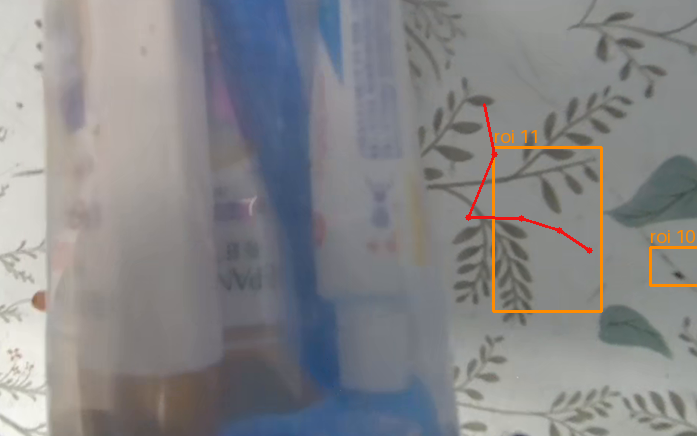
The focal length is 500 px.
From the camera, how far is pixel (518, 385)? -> 16.3cm.
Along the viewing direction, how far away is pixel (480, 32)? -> 15.9cm.
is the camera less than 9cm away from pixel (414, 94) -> No.
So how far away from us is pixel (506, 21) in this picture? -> 16.0cm.
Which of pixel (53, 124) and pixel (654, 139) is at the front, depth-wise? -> Pixel (53, 124).
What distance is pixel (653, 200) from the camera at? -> 17.2cm.
